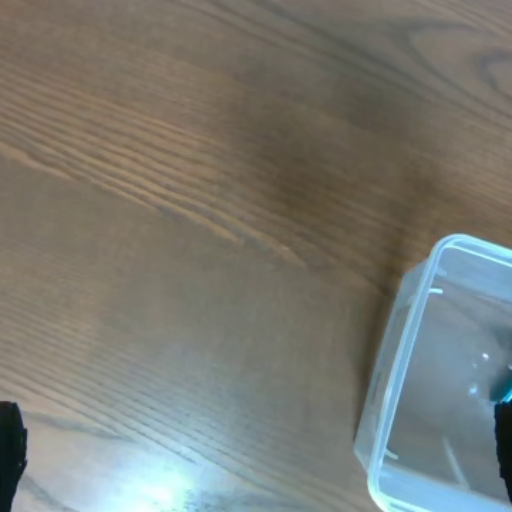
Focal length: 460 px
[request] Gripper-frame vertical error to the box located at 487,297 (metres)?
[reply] The gripper should go 0.138 metres down.
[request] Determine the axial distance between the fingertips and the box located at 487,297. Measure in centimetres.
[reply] Close to 27.6 centimetres.
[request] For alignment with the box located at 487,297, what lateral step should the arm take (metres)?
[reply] Maybe 0.184 metres right.
